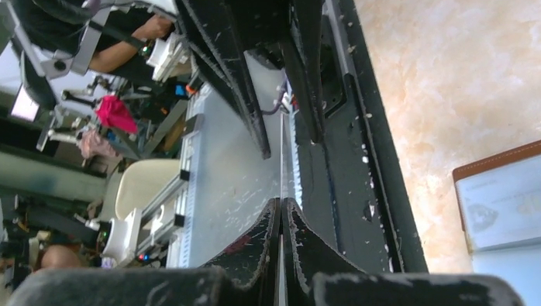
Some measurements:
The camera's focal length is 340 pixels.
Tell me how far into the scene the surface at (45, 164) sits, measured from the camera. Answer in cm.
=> approximately 513.1 cm
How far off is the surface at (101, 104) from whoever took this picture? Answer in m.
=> approximately 2.781 m
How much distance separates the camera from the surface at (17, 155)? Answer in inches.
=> approximately 194.0 in
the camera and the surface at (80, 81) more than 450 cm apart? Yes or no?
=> no
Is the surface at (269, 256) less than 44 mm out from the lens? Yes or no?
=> no
